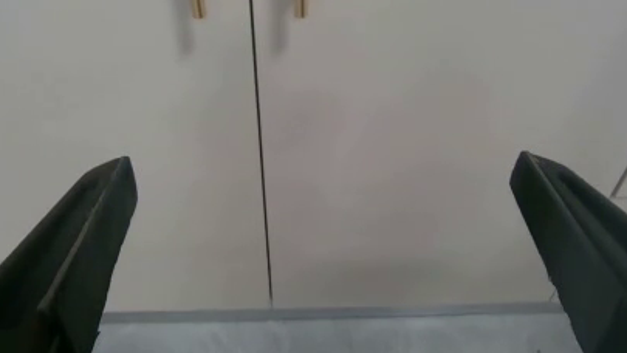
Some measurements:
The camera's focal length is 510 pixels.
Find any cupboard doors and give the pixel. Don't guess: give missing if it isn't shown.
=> <417, 95>
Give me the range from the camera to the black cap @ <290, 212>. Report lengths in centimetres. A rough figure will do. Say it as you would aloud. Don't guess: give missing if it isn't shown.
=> missing
